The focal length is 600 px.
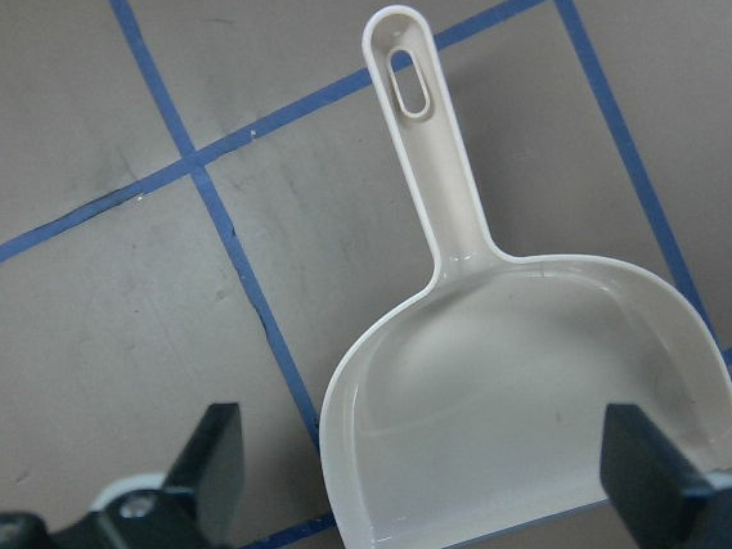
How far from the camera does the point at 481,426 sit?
354mm

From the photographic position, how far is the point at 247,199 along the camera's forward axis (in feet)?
1.200

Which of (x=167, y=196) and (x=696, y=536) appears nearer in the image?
(x=696, y=536)

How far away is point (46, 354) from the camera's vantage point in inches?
14.98

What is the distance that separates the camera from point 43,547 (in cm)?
9.5

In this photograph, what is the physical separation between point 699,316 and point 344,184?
21.9cm

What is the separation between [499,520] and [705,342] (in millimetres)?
157

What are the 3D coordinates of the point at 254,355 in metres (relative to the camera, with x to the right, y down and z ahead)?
(-0.069, 0.050, 0.368)

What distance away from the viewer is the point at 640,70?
0.346 meters

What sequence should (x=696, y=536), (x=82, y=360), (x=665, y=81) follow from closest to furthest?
(x=696, y=536)
(x=665, y=81)
(x=82, y=360)

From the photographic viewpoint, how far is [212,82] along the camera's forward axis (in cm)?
36.5

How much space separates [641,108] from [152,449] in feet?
1.187

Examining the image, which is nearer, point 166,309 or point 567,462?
point 567,462

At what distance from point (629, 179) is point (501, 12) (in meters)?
0.124

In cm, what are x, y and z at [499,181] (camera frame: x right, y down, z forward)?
(7.9, -5.5, 35.3)

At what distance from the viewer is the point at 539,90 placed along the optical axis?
1.149ft

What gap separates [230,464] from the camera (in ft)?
0.429

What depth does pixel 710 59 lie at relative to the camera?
34.1cm

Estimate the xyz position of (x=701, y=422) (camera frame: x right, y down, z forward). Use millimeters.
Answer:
(196, 86, 343)

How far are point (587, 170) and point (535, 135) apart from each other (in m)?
0.036

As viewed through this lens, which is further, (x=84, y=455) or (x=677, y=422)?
(x=84, y=455)

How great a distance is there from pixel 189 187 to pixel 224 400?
0.438ft

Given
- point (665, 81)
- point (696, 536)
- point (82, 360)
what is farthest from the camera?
point (82, 360)
